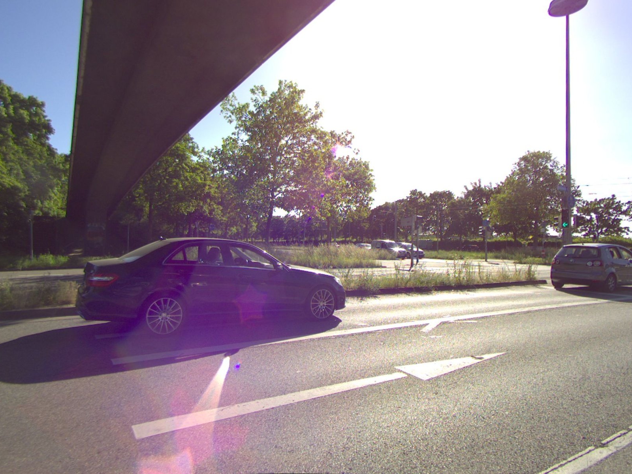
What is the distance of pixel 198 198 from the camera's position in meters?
32.6

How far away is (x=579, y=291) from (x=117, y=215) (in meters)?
41.1

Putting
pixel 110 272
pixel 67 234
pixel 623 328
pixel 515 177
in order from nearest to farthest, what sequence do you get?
pixel 110 272
pixel 623 328
pixel 67 234
pixel 515 177

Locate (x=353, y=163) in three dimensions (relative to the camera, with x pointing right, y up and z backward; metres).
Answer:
(3.49, 6.72, -37.19)

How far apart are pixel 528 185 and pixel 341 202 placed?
29973mm

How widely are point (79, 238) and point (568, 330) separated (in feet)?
127

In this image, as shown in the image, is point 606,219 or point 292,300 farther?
point 606,219

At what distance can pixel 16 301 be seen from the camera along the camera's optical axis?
6821mm

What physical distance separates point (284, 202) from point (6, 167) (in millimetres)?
18760

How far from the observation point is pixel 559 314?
7.93m

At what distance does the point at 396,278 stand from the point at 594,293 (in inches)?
214

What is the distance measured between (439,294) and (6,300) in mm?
9721

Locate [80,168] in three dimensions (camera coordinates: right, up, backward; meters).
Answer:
(-14.60, 4.07, -23.34)

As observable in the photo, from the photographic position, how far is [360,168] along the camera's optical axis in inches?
1355

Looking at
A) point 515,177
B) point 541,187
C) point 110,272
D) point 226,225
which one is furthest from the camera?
point 226,225

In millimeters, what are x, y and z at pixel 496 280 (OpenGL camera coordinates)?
(6496, -1505, -14407)

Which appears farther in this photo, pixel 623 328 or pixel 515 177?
pixel 515 177

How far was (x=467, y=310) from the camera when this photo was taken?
824 cm

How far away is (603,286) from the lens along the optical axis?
1353 cm

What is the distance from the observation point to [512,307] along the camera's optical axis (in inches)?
341

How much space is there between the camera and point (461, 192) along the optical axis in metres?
72.4

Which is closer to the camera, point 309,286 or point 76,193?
point 309,286

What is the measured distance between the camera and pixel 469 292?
1095 centimetres
